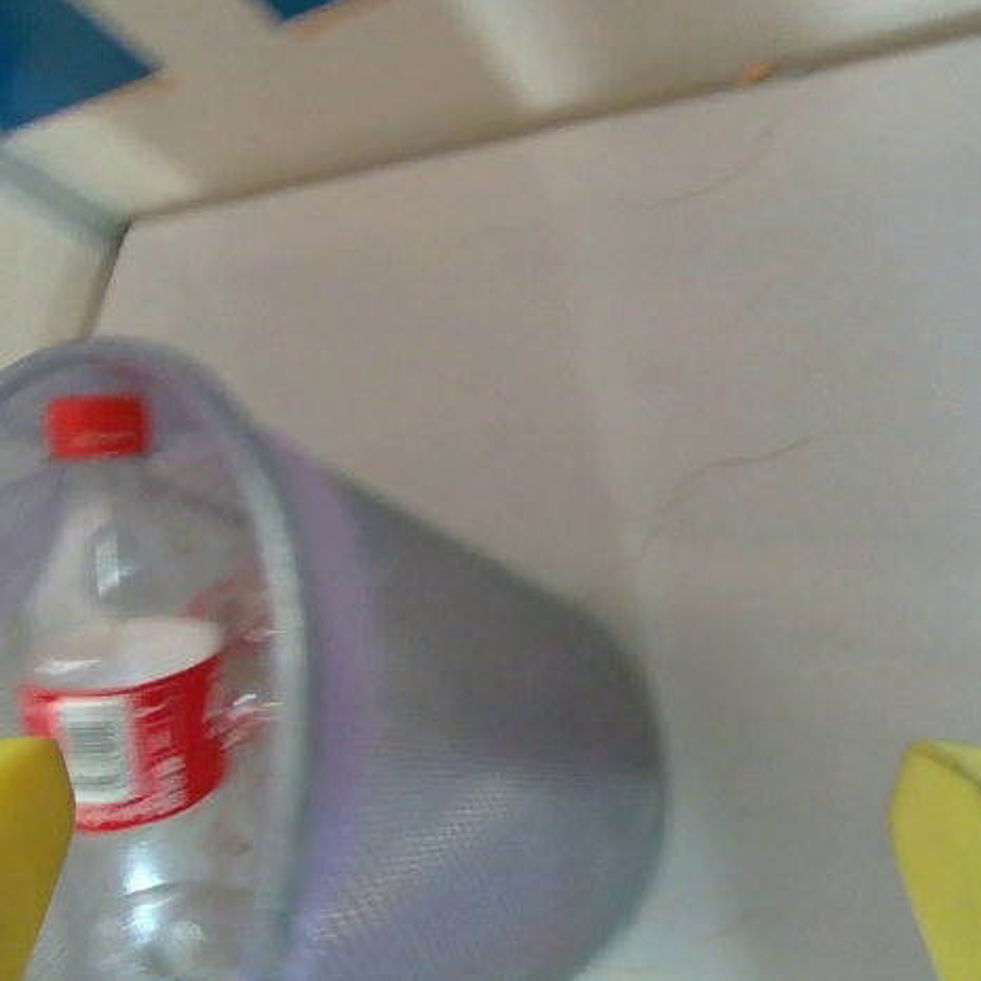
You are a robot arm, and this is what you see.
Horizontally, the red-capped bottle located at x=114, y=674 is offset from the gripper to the left.
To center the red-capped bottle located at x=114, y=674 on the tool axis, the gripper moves 10.0 cm left and 7.7 cm down.
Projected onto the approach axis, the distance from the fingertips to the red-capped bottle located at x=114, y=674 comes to 11.1 cm.
